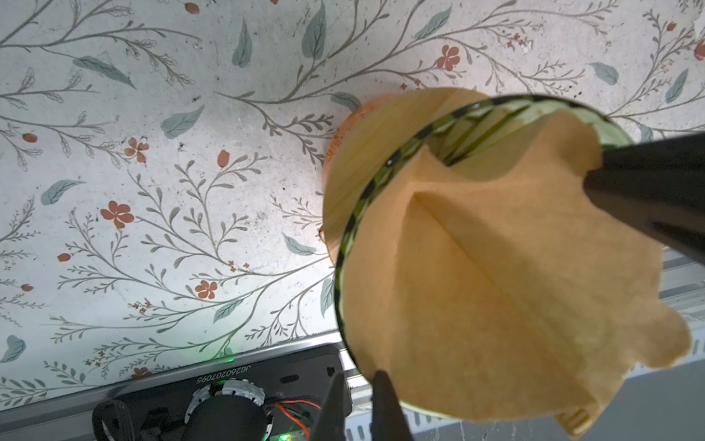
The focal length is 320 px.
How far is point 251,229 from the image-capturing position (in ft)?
0.790

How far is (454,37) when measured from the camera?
8.19 inches

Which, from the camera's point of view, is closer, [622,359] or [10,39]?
[622,359]

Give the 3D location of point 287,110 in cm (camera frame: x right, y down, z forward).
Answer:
(-4.3, -6.9, 21.5)

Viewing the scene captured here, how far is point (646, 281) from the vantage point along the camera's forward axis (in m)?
0.100

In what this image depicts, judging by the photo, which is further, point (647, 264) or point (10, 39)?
point (10, 39)

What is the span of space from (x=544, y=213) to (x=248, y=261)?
0.202 meters

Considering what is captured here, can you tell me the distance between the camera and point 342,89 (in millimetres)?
213

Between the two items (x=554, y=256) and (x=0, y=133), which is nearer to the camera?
(x=554, y=256)

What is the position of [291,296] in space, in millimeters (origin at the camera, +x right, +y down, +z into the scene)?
(-48, 55, 263)

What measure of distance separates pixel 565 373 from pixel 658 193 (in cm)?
6.8

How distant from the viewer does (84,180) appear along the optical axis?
0.218 meters

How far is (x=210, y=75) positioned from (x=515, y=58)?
0.665ft

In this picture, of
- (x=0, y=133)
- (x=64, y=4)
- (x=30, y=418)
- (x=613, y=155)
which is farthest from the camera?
(x=30, y=418)

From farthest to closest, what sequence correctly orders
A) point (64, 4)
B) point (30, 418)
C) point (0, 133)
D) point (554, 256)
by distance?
1. point (30, 418)
2. point (0, 133)
3. point (64, 4)
4. point (554, 256)

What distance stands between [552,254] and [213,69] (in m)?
0.207

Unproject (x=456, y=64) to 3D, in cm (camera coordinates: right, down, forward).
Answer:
(7.1, -9.8, 21.4)

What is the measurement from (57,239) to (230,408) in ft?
0.555

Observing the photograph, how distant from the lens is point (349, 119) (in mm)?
218

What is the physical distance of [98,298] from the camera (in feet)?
0.814

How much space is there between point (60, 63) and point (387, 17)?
0.201m

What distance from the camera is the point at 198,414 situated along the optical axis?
26.6 centimetres

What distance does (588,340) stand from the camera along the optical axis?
0.109m
